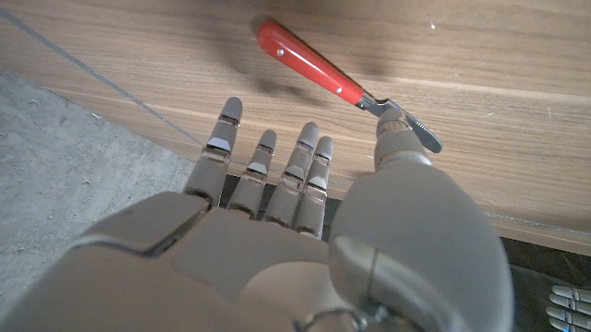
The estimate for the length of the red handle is 9 cm.
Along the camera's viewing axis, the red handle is 13 cm out.
